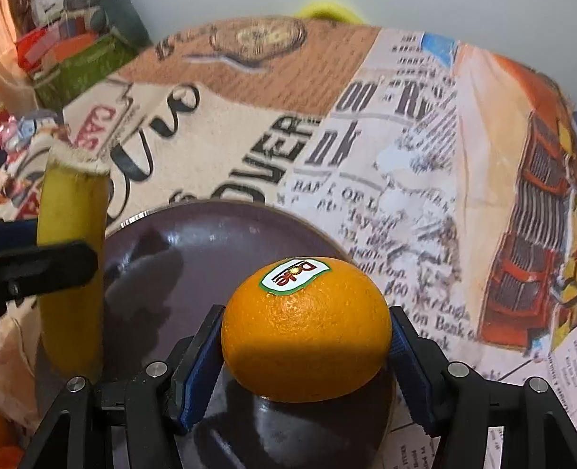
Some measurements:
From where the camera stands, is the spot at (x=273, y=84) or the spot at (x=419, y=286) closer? The spot at (x=419, y=286) is closer to the camera.
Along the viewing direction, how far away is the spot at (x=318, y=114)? The camera is 25.2 cm from the spot at (x=318, y=114).
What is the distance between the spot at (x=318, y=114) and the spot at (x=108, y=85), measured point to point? 29.3 cm
